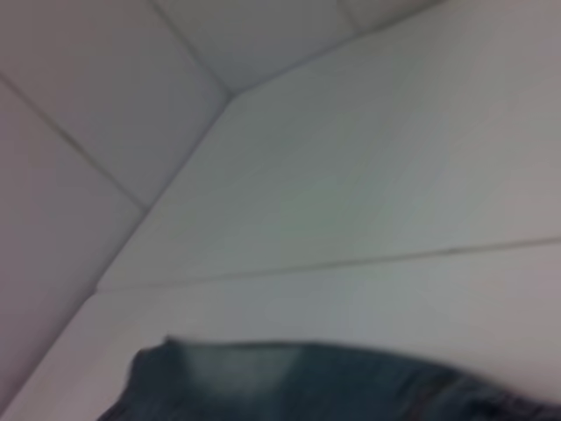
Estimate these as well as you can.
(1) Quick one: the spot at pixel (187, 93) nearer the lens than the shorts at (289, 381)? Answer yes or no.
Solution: no
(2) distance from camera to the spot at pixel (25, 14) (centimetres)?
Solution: I'd estimate 88.9 centimetres.
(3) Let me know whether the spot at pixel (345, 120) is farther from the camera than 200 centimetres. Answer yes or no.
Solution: no
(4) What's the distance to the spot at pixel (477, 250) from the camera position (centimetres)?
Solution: About 44.7 centimetres.
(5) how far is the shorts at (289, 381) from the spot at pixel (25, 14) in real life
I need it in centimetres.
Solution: Roughly 76.8 centimetres.
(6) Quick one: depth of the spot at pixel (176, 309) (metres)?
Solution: 0.722 metres from the camera.
